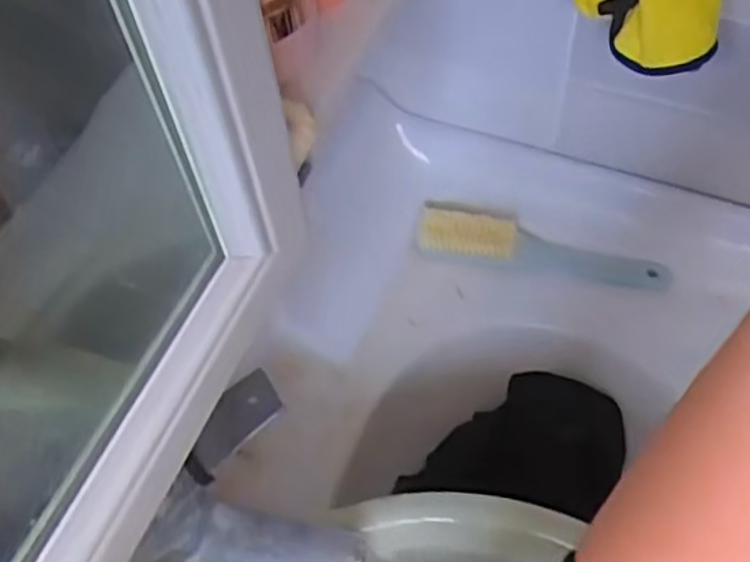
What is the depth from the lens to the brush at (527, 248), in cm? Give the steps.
Opposite edges: (418, 226), (667, 268)
Real size across the line of sight ≈ 24.3 cm
Size in the image = √((667 − 418)² + (268 − 226)²) = 253 px
Focal length ≈ 810 px
Depth = focal length × real size / size in the image = 810 × 24.3 / 253 = 77.8 cm
